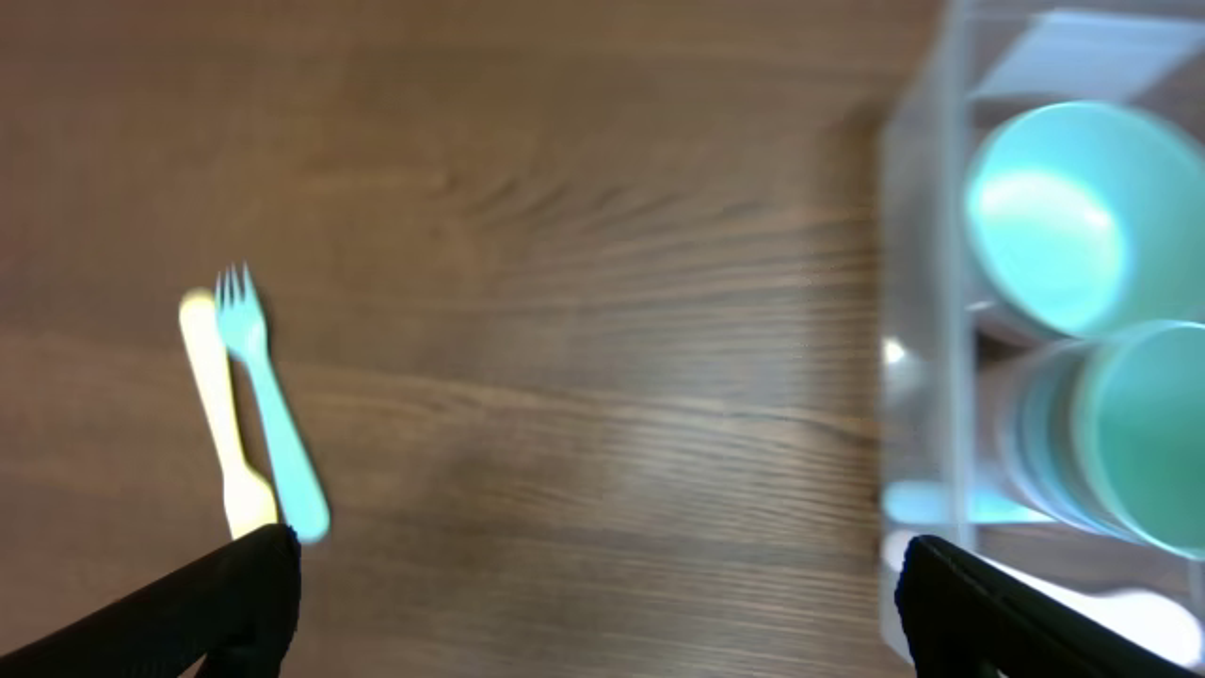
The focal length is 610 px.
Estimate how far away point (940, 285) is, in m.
0.254
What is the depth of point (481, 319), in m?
0.343
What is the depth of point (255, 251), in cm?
35.1
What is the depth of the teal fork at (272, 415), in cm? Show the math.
Physical size ≈ 16.0 cm
Endpoints: (224, 273), (314, 540)
Size in pixels = √((314 - 224)² + (540 - 273)²) = 282 px
Depth = focal length · physical size / size in pixels = 610 · 16.0 / 282 = 34.6 cm
